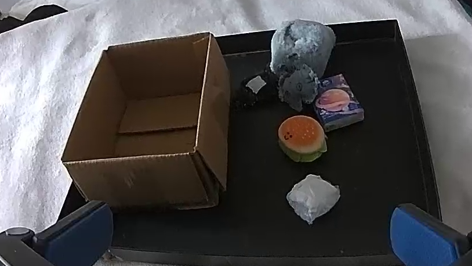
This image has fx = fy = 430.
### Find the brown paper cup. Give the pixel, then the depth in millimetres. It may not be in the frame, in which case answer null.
null

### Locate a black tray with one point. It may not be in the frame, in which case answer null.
column 419, row 124

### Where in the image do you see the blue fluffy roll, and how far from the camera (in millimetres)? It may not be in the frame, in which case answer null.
column 302, row 45, 527 millimeters

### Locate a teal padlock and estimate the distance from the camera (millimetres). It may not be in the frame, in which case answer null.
null

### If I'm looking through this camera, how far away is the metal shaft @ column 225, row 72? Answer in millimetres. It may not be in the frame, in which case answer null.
null

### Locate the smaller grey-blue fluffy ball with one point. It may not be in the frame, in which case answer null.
column 297, row 85

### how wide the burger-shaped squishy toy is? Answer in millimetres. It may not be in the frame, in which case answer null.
53

